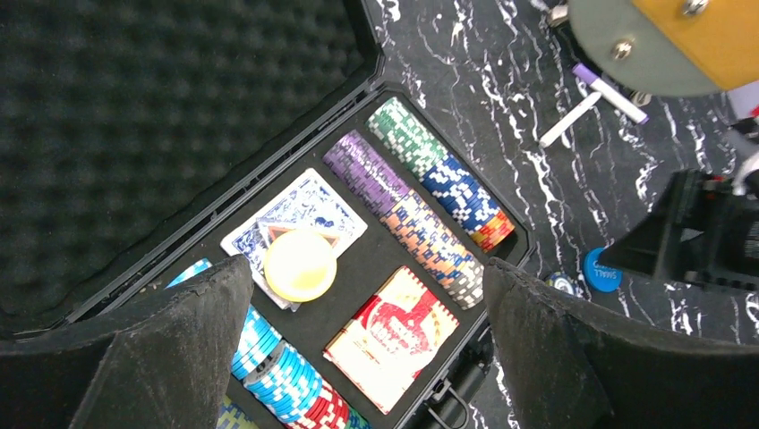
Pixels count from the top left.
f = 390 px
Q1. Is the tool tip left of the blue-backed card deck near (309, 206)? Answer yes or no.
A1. no

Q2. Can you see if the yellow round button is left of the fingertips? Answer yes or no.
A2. yes

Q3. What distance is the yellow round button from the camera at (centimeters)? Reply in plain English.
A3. The yellow round button is at a depth of 26.7 cm.

